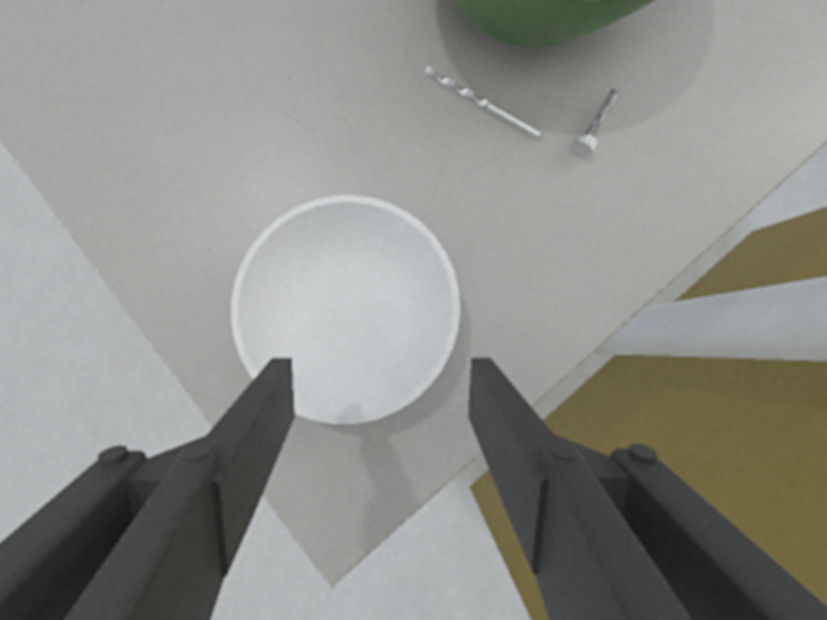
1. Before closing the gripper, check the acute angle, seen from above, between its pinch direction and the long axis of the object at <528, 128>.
approx. 34 degrees
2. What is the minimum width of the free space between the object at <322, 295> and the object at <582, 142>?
approx. 9.4 cm
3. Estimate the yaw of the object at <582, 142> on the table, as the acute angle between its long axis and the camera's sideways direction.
approx. 59 degrees
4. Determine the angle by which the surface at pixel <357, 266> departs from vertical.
approx. 88 degrees
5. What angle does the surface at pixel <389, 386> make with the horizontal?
approx. 53 degrees
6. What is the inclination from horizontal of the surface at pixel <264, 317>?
approx. 51 degrees
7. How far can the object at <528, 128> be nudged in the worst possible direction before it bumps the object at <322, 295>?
approx. 8.3 cm
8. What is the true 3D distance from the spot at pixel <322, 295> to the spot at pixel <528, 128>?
approx. 13.9 cm
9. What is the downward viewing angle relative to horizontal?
approx. 84 degrees
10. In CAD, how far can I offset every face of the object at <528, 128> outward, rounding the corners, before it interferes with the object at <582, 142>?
approx. 1.6 cm
